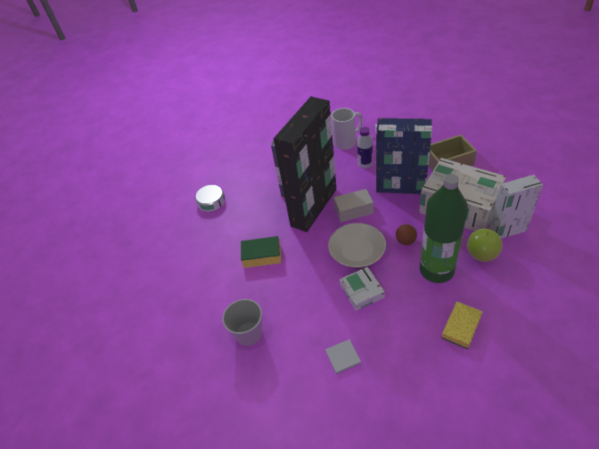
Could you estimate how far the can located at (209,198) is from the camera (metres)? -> 1.43
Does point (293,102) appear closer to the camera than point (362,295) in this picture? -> No.
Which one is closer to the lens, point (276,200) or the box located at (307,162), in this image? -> box located at (307,162)
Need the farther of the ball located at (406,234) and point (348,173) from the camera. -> point (348,173)
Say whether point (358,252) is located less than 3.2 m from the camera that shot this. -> Yes.
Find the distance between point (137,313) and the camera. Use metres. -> 1.23
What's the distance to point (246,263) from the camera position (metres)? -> 1.27
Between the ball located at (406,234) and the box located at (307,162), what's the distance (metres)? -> 0.31
